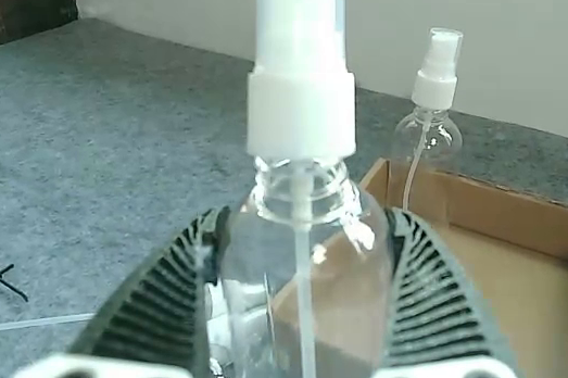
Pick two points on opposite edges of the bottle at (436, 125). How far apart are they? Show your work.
Actual span ≈ 3.4 cm
Edges: (401, 120), (459, 129)
Apparent span = √((459 - 401)² + (129 - 120)²) = 59 px
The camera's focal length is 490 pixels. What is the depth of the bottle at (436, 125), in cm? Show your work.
Distance = focal length × actual span / apparent span = 490 × 3.4 / 59 = 28.2 cm
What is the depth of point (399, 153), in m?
0.30
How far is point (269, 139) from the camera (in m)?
0.09
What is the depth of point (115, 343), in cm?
7.8
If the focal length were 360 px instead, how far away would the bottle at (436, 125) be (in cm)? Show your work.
Distance = focal length × actual span / apparent span = 360 × 3.4 / 59 = 20.7 cm
